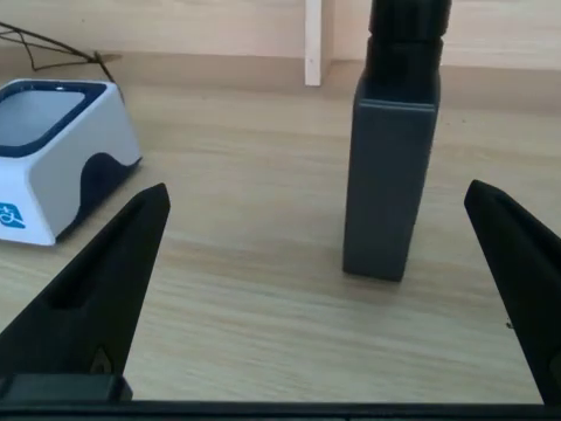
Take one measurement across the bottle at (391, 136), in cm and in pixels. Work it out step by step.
True size ≈ 3.4 cm
Opposite edges: (351, 130), (431, 142)
Apparent size = sqrt((431 - 351)^2 + (142 - 130)^2) = 81 px
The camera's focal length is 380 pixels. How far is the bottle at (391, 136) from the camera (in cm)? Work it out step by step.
Depth = focal length * true size / apparent size = 380 * 3.4 / 81 = 16.0 cm
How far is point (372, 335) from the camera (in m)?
0.187
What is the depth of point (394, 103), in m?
0.155
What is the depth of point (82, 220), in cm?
26.1
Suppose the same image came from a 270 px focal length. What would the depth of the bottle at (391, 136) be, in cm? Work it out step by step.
Depth = focal length * true size / apparent size = 270 * 3.4 / 81 = 11.3 cm
